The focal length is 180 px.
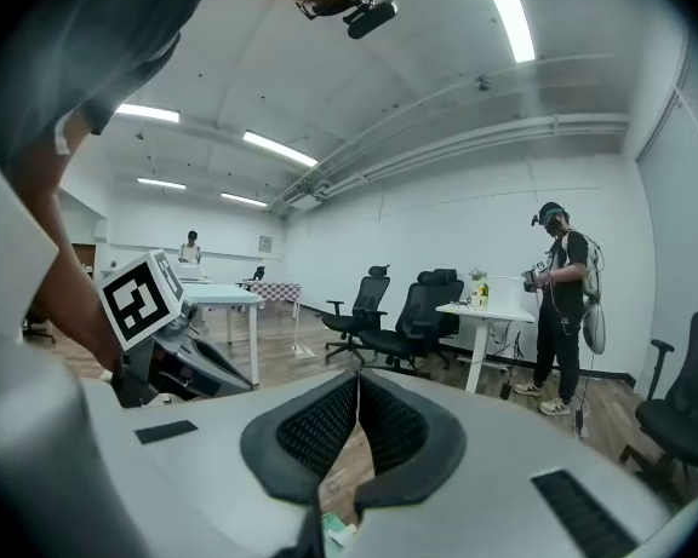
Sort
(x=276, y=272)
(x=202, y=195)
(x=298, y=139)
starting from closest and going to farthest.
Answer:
(x=298, y=139)
(x=202, y=195)
(x=276, y=272)

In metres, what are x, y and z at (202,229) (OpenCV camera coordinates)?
(-4.204, -1.417, 4.423)

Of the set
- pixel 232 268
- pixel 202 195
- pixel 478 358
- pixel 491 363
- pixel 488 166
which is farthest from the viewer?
pixel 232 268

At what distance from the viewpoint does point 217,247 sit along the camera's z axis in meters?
4.755

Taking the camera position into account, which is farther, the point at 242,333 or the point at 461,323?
the point at 242,333

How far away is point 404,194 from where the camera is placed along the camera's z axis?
2853mm

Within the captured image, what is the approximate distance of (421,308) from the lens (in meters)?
1.668

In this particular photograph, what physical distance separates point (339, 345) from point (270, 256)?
15.490 feet

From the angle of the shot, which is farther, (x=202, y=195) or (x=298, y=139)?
(x=202, y=195)

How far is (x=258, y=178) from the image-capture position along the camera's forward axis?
4121mm

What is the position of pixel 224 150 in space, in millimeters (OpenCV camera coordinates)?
(-2619, -2659, 2958)

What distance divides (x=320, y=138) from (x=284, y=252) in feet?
12.950

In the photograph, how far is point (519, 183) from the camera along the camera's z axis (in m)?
1.571

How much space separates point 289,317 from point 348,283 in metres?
1.496

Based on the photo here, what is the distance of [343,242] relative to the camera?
12.785ft

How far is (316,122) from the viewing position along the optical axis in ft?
8.404

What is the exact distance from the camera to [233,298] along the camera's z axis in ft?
4.020

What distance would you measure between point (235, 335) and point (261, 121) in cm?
359.7

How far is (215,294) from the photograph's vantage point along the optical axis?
4.026 feet

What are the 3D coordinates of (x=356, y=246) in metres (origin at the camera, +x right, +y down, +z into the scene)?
(0.153, -0.650, 3.581)

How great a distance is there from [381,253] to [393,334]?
1.843m

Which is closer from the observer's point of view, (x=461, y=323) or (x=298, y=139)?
(x=461, y=323)

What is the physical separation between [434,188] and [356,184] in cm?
139.8
